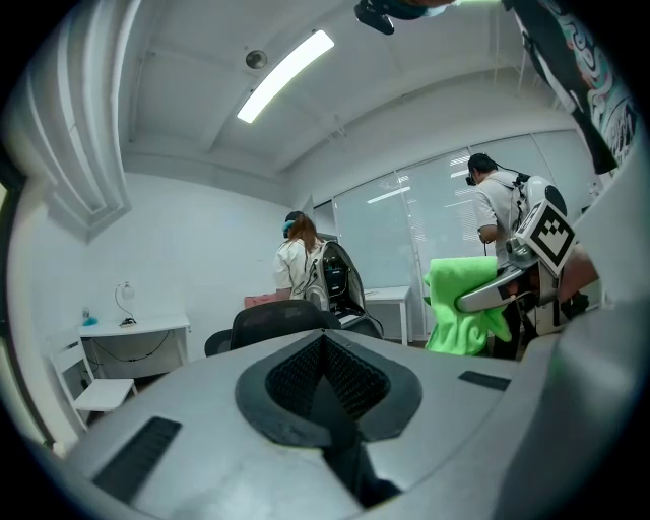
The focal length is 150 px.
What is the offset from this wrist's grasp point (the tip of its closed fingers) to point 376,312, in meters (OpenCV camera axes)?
(0.762, 0.734, 1.923)

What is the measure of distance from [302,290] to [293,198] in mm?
2776

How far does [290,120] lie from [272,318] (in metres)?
2.74

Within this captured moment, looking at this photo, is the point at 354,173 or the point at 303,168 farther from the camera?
the point at 303,168

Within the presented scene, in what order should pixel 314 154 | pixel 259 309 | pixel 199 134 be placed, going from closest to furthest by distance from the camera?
pixel 259 309, pixel 199 134, pixel 314 154

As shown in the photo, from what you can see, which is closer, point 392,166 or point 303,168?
point 392,166

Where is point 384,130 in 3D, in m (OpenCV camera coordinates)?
(0.971, -1.970, 1.883)

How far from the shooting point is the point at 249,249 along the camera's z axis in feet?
7.32

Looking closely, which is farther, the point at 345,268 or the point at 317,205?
the point at 317,205

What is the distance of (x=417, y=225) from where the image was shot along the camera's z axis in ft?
5.80

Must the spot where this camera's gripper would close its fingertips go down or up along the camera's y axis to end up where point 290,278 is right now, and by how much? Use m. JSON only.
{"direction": "down", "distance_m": 0.066}

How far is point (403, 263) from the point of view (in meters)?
1.90

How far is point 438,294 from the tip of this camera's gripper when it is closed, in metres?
0.18

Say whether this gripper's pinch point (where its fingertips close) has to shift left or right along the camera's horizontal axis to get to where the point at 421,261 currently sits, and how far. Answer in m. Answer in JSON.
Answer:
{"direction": "right", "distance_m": 1.267}

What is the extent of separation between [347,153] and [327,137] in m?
0.47

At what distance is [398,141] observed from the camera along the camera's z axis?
5.864ft

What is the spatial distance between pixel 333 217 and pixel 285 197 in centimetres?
117.3

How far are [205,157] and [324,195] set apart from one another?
6.857 ft

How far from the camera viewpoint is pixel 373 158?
2053 mm

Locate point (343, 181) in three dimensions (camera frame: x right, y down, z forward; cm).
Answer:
(36.5, -126.9, 239.6)

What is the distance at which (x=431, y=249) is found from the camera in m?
1.68

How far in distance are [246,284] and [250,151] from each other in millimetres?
2366

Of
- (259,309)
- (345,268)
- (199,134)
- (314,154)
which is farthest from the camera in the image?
(314,154)

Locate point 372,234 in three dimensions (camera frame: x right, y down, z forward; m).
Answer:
(0.736, -0.335, 2.166)

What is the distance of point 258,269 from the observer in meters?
2.30

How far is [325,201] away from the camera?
8.646 feet

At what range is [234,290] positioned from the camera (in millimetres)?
1933
